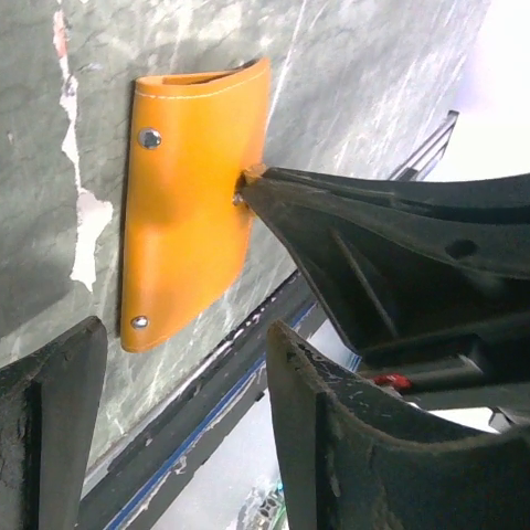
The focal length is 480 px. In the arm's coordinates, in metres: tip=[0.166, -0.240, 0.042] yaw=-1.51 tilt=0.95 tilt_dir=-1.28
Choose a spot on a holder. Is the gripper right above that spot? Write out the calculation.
Holder: pixel (191, 200)
Spot straight below the gripper: (95, 274)
Offset right in the image: about 0.035 m
Offset up in the image: about 0.018 m
Image right, in the arm's axes = (cos(yaw), sin(yaw)) = (cos(-1.51), sin(-1.51)) = (0.061, -0.998)
Image up, in the arm's axes = (-sin(yaw), cos(yaw)) = (0.998, 0.061)
Move = offset right * image right + offset up * image up = 0.035 * (0.061, -0.998) + 0.018 * (0.998, 0.061) = (0.020, -0.034) m
New position = tip + move = (0.166, -0.240) + (0.020, -0.034) = (0.186, -0.274) m
Length of the move = sqrt(0.020^2 + (-0.034)^2) = 0.039 m
Lined up (within 0.02 m)? 0.039 >= 0.02, so no
